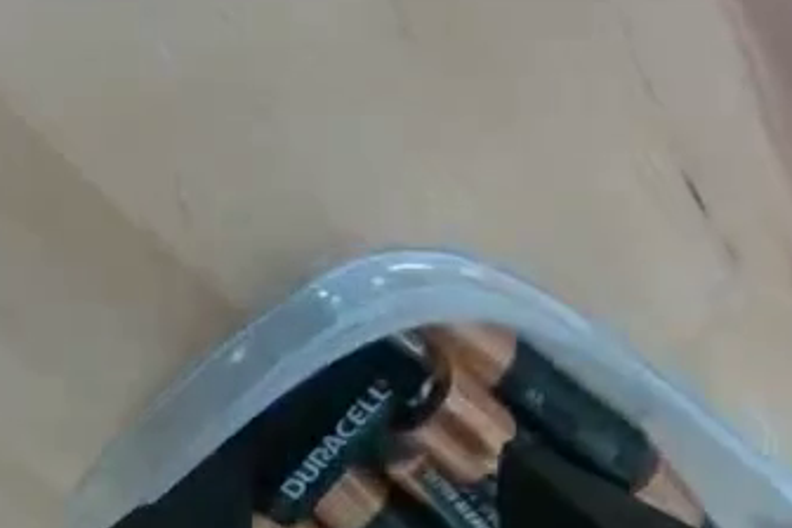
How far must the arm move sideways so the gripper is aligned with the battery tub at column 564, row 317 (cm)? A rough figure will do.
3 cm right.
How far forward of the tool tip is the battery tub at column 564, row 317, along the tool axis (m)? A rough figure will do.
0.04 m.
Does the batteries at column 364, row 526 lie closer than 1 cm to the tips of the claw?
Nope.
